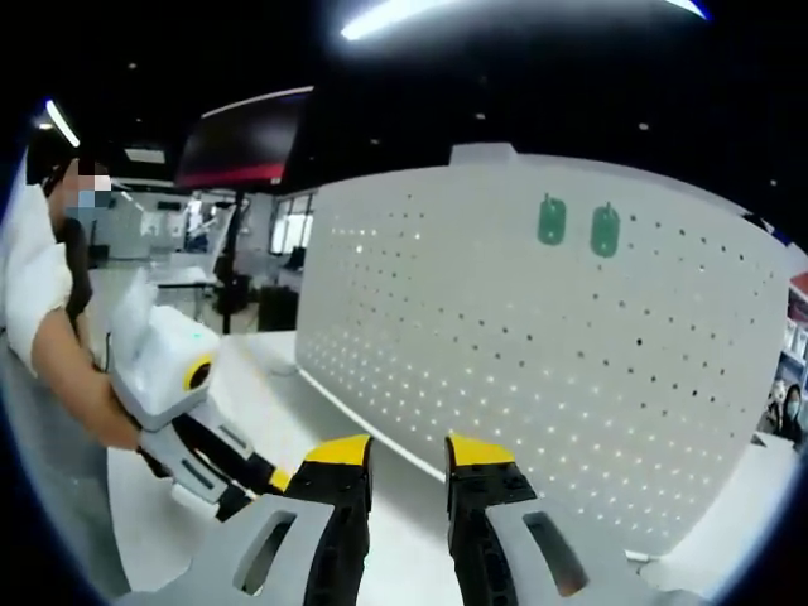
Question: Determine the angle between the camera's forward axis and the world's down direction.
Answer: around 83°

